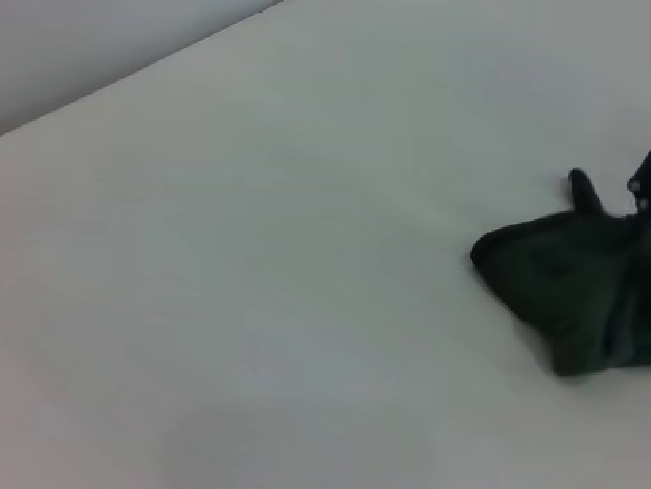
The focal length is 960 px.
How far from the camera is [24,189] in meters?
0.454

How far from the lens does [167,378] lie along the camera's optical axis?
0.392 meters

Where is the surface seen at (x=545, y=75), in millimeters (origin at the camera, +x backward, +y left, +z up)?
(-667, -151, 117)

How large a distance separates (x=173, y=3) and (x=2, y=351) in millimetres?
247

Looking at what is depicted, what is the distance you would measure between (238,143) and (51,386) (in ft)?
0.629

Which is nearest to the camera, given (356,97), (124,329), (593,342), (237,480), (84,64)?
(237,480)

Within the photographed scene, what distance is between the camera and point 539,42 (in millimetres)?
702

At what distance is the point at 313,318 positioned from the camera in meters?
0.437

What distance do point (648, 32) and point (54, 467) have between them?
23.39 inches

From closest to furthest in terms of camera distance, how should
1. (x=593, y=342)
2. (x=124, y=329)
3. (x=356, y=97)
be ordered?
1. (x=124, y=329)
2. (x=593, y=342)
3. (x=356, y=97)

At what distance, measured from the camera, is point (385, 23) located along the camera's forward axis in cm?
66.6

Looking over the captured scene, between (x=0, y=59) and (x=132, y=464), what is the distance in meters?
0.210

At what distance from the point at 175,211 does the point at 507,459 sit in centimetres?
19.3

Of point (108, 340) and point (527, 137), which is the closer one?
point (108, 340)

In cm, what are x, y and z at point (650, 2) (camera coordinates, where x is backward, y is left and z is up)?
(-80.8, -27.0, 20.2)

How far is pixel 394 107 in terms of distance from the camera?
58.8 centimetres

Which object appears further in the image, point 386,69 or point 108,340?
point 386,69

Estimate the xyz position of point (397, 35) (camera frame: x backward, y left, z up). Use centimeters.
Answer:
(-65.7, -4.9, 14.2)

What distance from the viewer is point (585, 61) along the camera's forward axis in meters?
0.698

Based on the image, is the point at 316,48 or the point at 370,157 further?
the point at 316,48

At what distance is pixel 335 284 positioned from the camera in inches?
18.03

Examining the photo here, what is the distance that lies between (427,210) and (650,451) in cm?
16.8

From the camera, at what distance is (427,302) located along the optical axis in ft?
1.522
